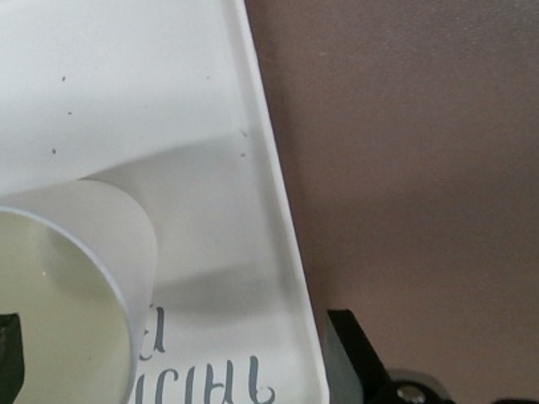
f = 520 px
Aligning the claw with the cup in the gripper's own frame takes 50 mm left and 1 mm up.
Aligning the claw with the tray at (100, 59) in the gripper's own frame takes 32 mm left and 84 mm up.
The gripper's remaining advance to be level with the tray is 54 mm.
The estimated depth of the cup from the camera is 217 mm.
